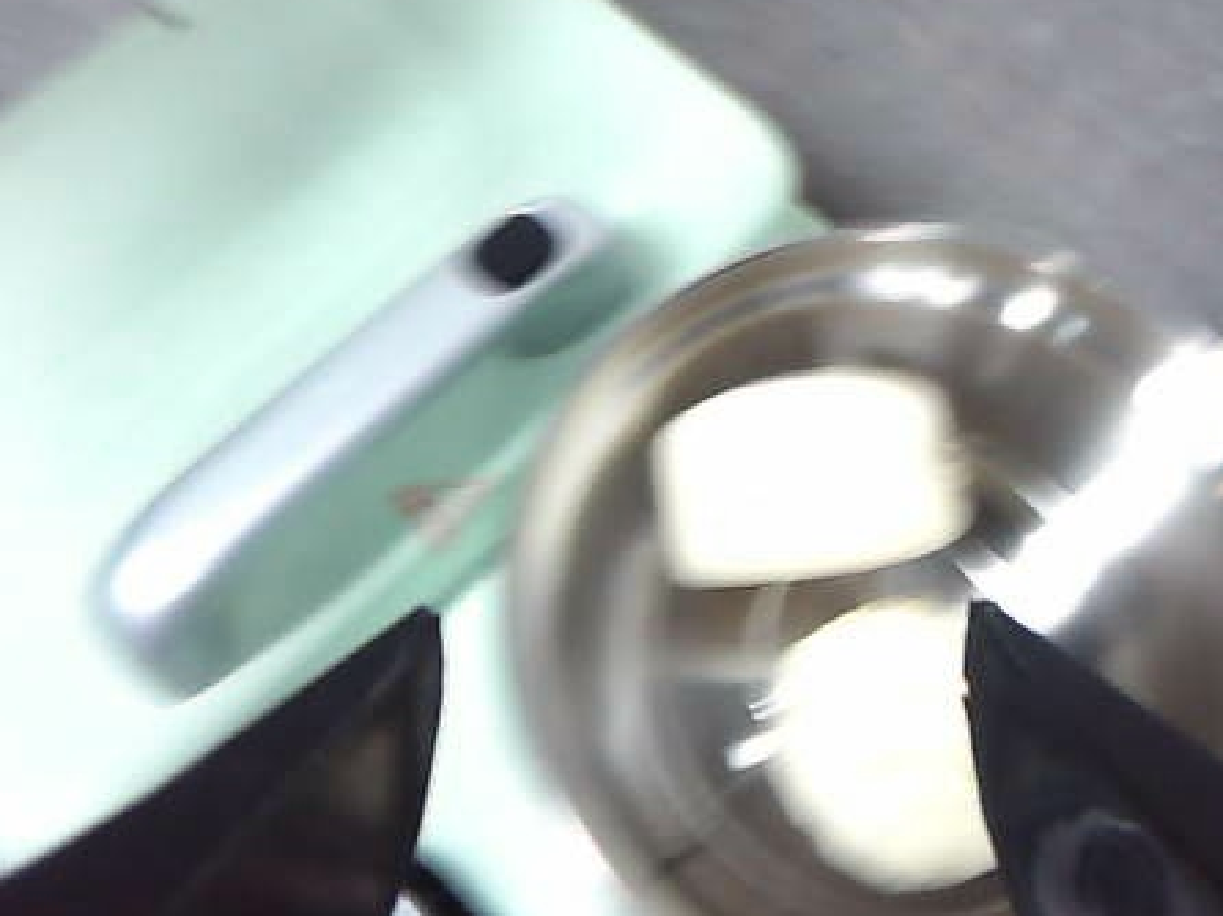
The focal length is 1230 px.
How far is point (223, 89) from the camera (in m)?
0.34
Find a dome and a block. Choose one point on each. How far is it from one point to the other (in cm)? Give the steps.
Dome: pixel (873, 739), depth ≈ 23.0 cm
Block: pixel (804, 473), depth ≈ 24.7 cm
Offset in the image plane ≈ 4.9 cm
Depth offset = 24.7 - 23.0 = 1.7 cm
Distance = sqrt(offset in the image plane^2 + depth offset^2) = sqrt(4.9^2 + 1.7^2) = 5.2 cm
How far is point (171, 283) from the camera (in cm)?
30.9
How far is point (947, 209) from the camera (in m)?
0.42
